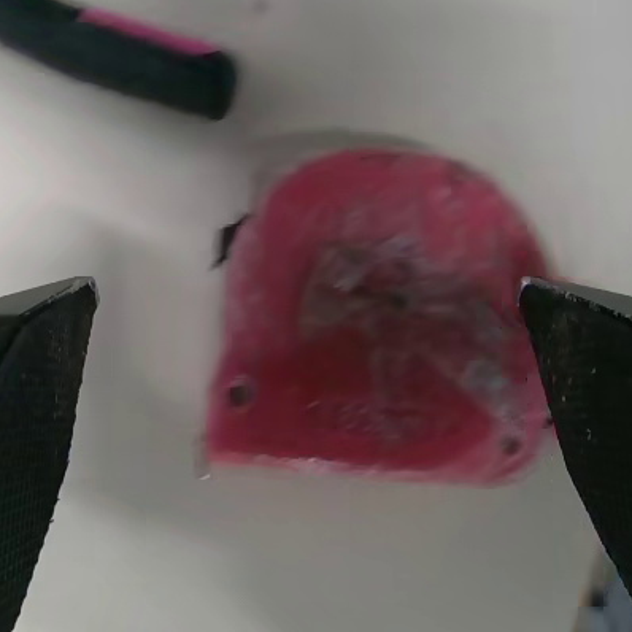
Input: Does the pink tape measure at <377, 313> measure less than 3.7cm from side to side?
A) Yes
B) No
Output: B) No
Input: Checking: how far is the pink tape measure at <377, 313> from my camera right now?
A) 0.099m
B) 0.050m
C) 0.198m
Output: A) 0.099m
